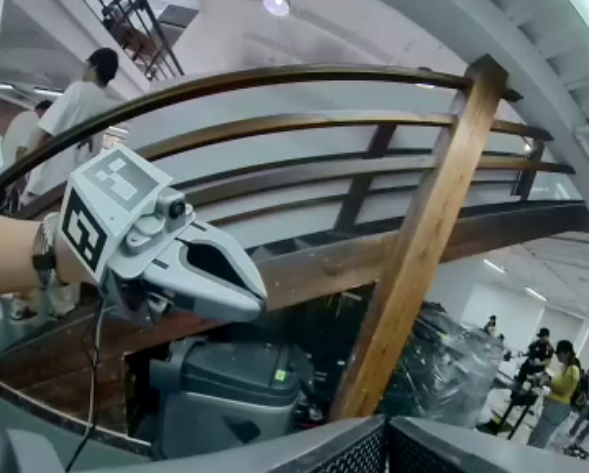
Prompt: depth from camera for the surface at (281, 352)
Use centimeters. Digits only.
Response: 108.0

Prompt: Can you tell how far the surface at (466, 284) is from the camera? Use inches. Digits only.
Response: 94.4

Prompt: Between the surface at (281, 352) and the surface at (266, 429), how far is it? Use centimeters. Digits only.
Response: 35.0

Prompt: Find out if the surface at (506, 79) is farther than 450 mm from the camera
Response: Yes

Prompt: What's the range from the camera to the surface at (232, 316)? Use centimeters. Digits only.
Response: 22.7

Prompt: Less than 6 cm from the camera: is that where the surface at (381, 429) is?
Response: No

